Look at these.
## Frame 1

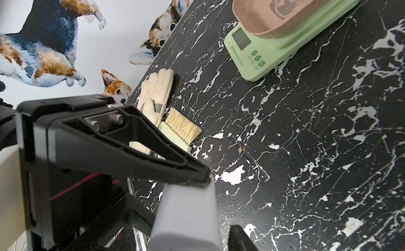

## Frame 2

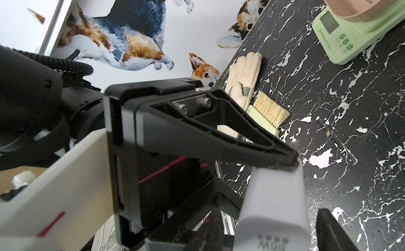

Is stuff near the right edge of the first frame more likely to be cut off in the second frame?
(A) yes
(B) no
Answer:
A
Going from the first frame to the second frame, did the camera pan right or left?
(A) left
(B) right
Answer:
A
